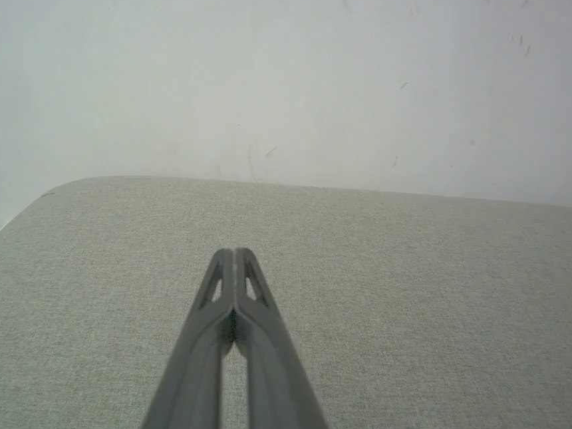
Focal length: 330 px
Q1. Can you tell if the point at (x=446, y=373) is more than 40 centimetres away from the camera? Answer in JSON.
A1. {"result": false}

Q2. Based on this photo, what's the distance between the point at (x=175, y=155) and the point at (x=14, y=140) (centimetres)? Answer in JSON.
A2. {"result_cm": 29.2}

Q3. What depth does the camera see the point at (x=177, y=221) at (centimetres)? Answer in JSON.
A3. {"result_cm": 34.0}

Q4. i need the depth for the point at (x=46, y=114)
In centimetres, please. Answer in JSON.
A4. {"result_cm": 50.8}

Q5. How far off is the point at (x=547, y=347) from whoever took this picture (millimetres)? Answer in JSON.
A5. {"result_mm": 243}

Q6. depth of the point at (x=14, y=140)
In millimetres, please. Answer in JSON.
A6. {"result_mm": 525}

